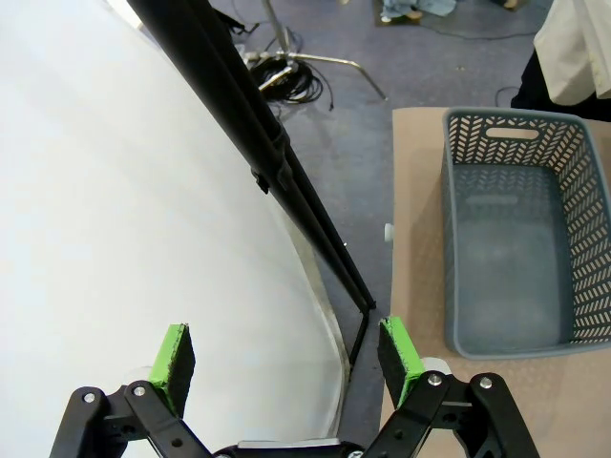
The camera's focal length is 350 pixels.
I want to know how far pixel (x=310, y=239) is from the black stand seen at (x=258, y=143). My estimate is 0.203m.
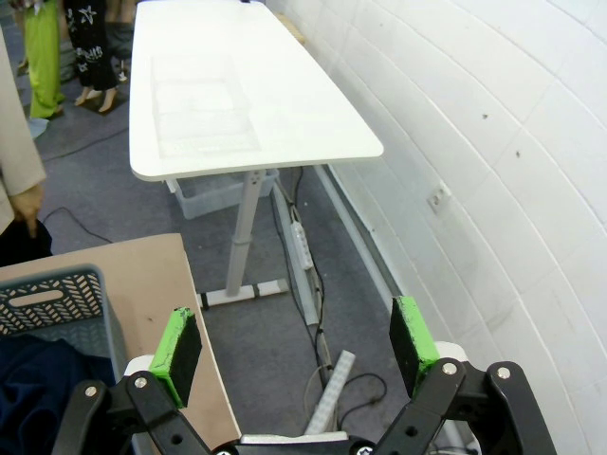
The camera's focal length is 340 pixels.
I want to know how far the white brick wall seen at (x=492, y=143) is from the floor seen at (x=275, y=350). My estimate is 1.135m.
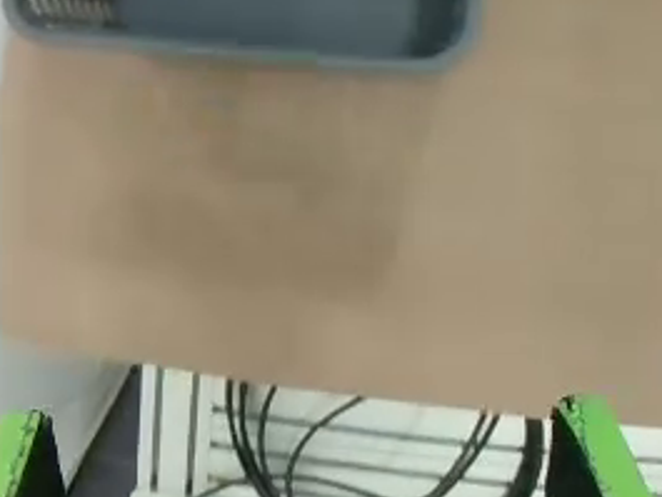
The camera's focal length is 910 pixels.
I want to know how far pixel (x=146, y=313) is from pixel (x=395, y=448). My estimate is 0.240m.
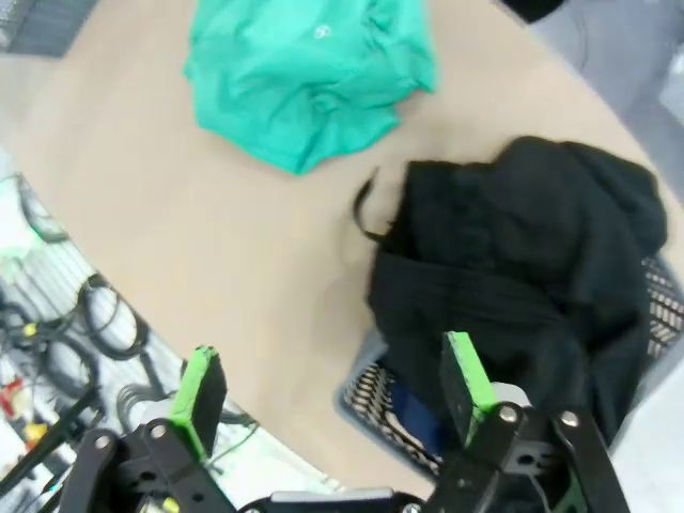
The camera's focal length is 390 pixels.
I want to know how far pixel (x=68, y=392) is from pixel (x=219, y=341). My estimate is 0.597m.
